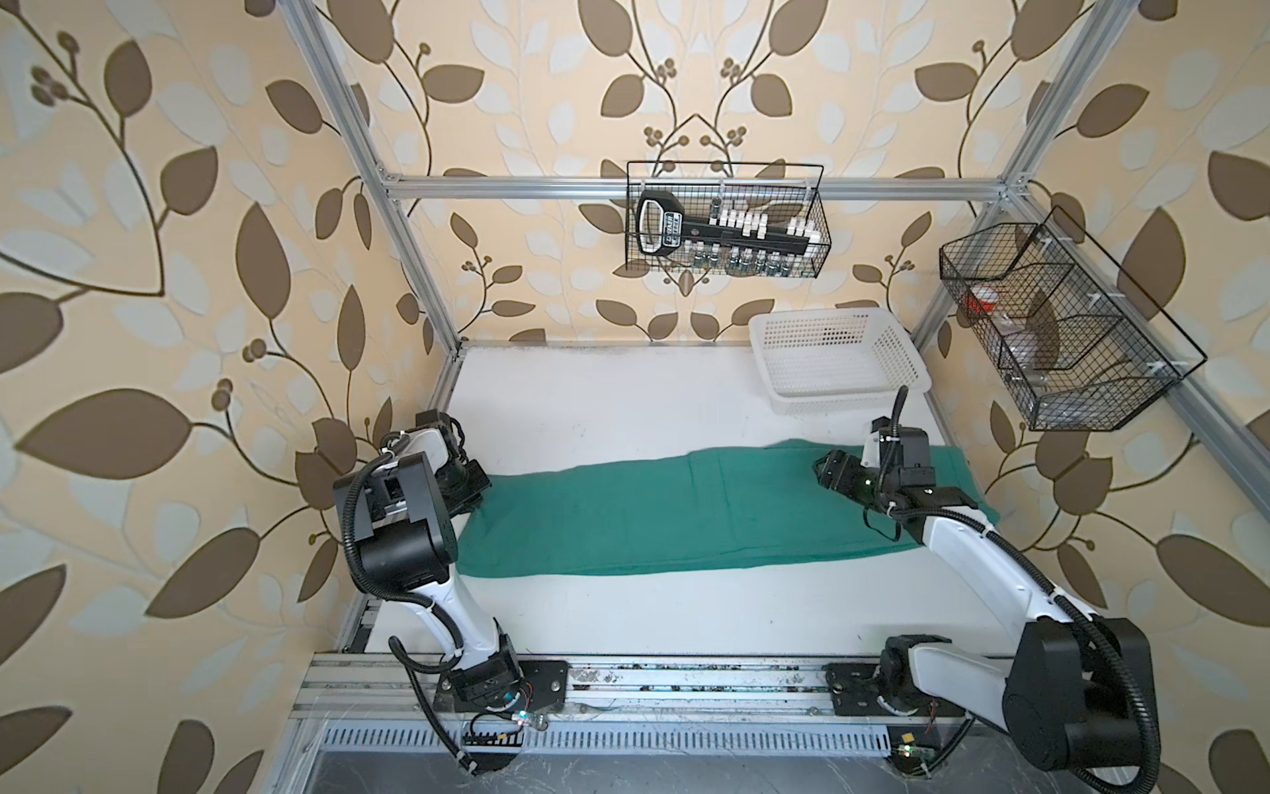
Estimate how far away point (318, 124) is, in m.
0.797
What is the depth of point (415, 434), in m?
0.687
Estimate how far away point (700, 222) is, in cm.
85.6
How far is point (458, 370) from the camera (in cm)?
119.2
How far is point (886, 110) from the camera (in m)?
0.839
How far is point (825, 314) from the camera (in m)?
1.172
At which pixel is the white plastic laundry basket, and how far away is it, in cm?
(849, 358), 119.8 cm
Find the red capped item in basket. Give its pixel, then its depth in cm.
(982, 295), 89.0 cm
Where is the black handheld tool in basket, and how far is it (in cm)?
(663, 225), 86.2 cm
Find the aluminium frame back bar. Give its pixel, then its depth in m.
(397, 188), 0.927 m
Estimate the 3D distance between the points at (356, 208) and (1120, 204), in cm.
124.5
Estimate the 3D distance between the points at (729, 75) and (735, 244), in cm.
26.8
